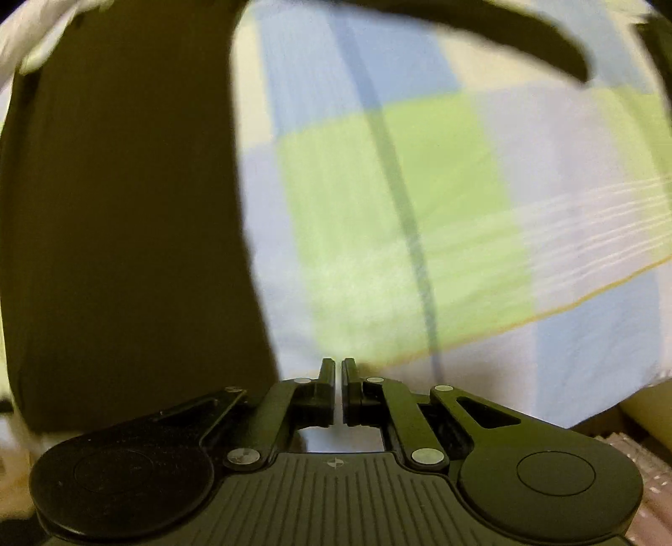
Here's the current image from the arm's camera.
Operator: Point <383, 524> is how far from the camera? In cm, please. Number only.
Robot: 4
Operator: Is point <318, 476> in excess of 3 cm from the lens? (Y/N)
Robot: Y.
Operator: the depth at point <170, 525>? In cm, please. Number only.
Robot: 4
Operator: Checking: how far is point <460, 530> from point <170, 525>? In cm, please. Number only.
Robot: 5
